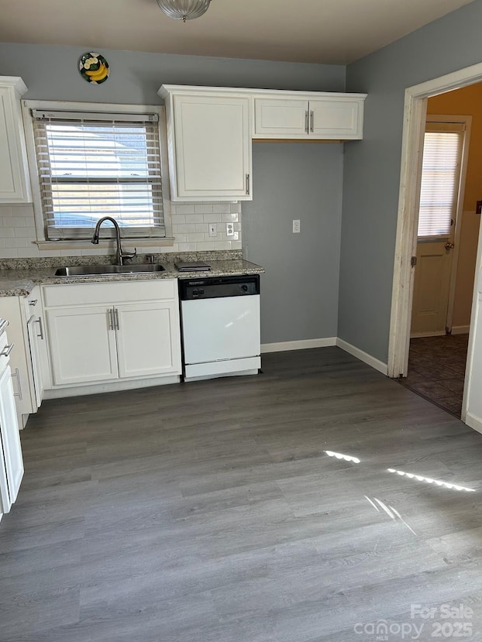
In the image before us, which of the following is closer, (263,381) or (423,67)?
(423,67)

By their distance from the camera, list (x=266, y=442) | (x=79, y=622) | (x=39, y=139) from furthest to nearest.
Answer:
(x=39, y=139) > (x=266, y=442) > (x=79, y=622)

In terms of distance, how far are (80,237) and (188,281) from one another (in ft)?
3.33

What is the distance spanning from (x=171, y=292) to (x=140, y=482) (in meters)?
1.52

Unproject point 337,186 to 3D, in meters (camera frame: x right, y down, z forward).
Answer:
(0.89, -1.25, 4.46)

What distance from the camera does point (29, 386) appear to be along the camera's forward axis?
3.07m

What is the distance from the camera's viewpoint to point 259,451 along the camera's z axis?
2.80 meters

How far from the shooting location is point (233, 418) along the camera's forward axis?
323 centimetres

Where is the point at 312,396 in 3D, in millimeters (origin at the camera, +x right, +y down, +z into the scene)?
(532, 558, 3576)

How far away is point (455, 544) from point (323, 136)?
3.13 m

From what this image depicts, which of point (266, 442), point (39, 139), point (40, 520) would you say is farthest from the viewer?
point (39, 139)

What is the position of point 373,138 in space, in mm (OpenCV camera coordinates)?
(1077, -1482, 3896)

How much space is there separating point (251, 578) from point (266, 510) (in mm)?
420

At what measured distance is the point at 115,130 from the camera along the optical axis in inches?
150

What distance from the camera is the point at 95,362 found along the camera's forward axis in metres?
3.56

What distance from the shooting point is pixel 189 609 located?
5.72 feet

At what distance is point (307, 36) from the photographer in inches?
133

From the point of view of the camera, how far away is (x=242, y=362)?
12.9 feet

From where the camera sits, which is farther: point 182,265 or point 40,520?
point 182,265

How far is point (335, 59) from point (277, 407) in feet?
9.54

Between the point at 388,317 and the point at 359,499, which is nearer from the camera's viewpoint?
the point at 359,499

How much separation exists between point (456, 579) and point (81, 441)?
2.12 m

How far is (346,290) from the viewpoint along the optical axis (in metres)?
4.55
